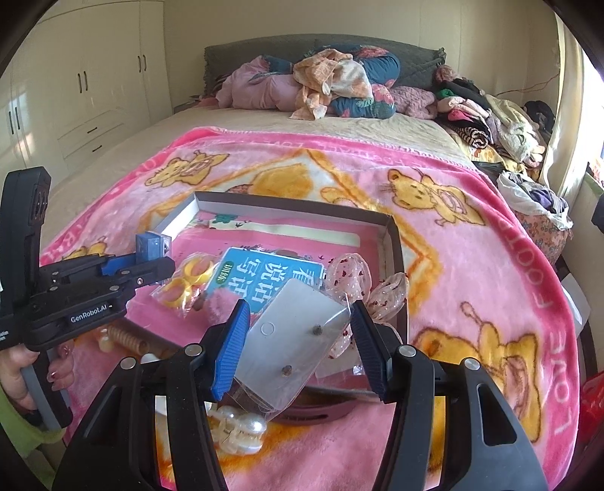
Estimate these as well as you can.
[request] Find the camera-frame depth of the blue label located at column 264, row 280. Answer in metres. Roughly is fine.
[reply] Depth: 0.25 metres.
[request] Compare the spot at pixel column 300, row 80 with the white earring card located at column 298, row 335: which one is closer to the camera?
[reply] The closer one is the white earring card located at column 298, row 335.
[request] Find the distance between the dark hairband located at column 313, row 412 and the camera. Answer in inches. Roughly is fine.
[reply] About 5 inches.
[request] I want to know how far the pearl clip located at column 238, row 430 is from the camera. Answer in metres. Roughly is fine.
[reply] 0.13 metres.
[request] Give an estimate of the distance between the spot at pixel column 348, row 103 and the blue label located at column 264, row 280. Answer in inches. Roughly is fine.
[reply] roughly 41 inches
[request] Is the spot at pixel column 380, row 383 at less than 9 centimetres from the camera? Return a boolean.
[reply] true
